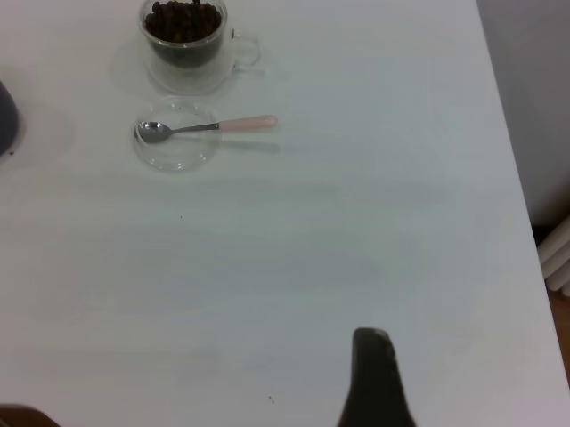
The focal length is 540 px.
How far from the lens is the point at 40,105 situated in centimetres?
55.6

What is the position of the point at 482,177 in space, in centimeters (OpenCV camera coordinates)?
(20.1, -4.1, 54.3)

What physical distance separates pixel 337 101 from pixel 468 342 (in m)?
0.275

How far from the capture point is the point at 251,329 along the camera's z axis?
0.460 m

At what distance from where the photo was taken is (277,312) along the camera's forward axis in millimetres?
468

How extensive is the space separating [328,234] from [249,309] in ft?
0.336

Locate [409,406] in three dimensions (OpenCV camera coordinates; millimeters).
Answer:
(103, 151, 437)

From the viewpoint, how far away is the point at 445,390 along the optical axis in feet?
1.455

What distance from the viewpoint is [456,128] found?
56.9cm

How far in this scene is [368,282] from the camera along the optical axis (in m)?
0.485

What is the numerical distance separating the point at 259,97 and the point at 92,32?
0.668 ft

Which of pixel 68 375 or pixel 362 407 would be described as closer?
pixel 362 407

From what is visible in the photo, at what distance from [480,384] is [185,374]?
24.0cm

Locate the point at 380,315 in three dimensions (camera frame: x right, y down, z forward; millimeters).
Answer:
(87, 84, 471)

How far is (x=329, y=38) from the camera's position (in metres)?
0.620

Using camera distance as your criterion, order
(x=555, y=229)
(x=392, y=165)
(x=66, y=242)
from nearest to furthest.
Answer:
1. (x=66, y=242)
2. (x=392, y=165)
3. (x=555, y=229)

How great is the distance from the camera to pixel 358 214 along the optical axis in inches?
20.34

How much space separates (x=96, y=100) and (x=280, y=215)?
0.753 ft

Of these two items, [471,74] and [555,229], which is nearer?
[471,74]

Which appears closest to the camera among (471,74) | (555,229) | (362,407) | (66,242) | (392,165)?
(362,407)

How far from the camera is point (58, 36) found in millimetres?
600

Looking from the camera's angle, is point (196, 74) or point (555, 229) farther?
point (555, 229)

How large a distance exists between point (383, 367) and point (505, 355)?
404mm
